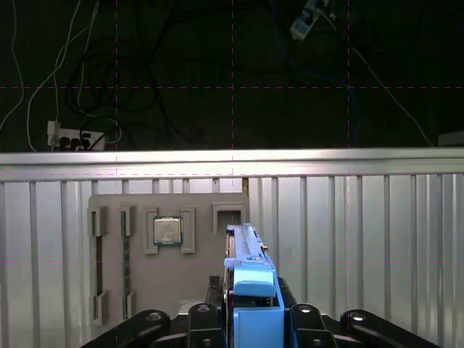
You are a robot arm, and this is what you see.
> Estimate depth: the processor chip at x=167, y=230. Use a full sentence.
The camera sees the processor chip at x=167, y=230 at a depth of 0.361 metres.
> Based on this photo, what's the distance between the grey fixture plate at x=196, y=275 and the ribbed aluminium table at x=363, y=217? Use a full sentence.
Taking depth into account, the grey fixture plate at x=196, y=275 and the ribbed aluminium table at x=363, y=217 are 0.242 metres apart.
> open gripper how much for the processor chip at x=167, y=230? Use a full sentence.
To fit around the processor chip at x=167, y=230, the fingers should spread 0.037 metres.
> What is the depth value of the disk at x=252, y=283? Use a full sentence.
The estimated depth of the disk at x=252, y=283 from the camera is 0.120 metres.
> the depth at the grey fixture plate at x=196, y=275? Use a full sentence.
The grey fixture plate at x=196, y=275 lies at roughly 0.374 metres from the camera.
